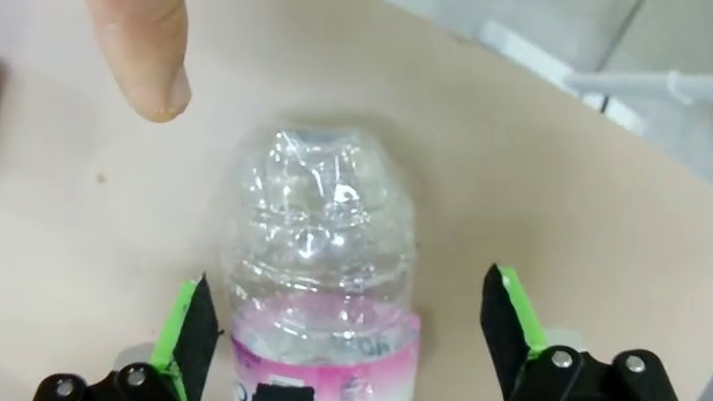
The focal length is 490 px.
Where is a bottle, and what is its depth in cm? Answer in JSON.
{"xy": [320, 234], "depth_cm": 13.3}
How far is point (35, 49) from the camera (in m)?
0.16
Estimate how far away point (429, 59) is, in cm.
16.0
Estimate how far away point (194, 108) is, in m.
0.16
